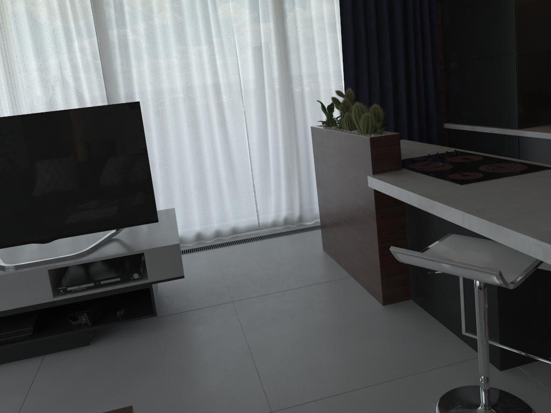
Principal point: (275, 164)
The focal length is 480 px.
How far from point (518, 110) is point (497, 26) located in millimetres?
667

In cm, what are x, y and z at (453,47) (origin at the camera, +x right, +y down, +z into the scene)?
(157, -103, 420)

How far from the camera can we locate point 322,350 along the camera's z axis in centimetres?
232

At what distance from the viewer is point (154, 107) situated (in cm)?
397

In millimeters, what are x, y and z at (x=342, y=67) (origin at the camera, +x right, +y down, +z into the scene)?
(608, -877, 4311)

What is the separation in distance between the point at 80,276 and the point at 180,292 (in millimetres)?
760

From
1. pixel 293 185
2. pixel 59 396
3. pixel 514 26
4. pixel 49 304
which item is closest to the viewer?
pixel 59 396

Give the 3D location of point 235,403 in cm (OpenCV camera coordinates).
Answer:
(-17, 101, 200)

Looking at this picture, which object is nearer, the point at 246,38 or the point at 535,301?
the point at 535,301

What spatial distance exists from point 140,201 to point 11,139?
0.75 meters

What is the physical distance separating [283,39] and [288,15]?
23 centimetres

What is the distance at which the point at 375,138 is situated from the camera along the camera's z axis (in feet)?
8.33

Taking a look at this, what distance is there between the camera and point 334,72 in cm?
428

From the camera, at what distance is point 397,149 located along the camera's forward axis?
258 centimetres

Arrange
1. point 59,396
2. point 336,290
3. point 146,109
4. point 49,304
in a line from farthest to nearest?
point 146,109
point 336,290
point 49,304
point 59,396

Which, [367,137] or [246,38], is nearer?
[367,137]

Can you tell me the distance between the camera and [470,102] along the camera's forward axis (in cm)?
408

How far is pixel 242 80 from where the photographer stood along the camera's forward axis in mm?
4080

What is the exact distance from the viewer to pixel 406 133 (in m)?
4.40

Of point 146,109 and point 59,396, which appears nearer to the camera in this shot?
point 59,396

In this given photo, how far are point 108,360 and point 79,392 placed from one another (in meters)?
0.26

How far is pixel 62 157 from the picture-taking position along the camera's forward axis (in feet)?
8.50

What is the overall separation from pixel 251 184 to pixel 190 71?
111cm
